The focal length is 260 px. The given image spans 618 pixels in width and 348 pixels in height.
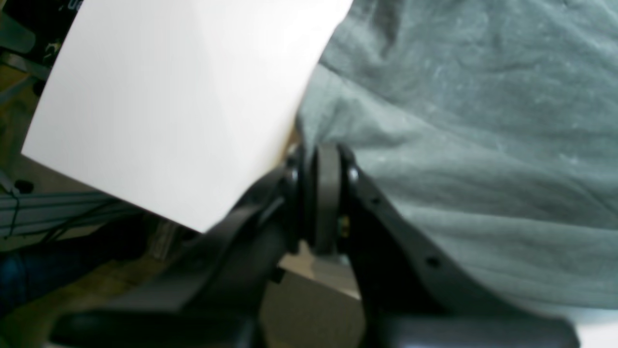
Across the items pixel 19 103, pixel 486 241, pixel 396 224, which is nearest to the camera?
pixel 396 224

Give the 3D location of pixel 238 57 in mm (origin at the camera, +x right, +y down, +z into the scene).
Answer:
(-51, -80, 175)

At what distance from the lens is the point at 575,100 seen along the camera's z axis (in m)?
0.161

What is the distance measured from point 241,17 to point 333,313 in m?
0.838

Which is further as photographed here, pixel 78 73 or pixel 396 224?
pixel 78 73

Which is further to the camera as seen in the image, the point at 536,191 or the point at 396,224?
the point at 536,191

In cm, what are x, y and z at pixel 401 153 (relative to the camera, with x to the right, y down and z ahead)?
(5.2, -1.4, 15.6)

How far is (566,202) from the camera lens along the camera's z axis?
15.7 centimetres

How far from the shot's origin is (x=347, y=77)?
169 millimetres

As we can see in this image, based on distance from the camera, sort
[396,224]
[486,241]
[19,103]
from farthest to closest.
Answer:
[19,103] > [486,241] > [396,224]

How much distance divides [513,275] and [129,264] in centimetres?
104.5

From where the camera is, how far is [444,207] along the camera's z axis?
155mm

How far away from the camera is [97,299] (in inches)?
34.18

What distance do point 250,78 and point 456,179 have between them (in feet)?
0.472

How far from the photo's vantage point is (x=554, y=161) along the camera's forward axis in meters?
0.159

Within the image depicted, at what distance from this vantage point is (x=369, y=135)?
6.15 inches

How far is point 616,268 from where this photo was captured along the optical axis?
0.153m

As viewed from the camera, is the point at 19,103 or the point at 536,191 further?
the point at 19,103

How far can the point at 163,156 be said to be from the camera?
17.3 cm

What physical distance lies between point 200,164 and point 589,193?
0.793ft

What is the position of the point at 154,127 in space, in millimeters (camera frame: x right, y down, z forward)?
(-106, -33, 174)

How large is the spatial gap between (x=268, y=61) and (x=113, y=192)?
13.4 centimetres

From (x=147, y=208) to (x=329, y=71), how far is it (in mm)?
145
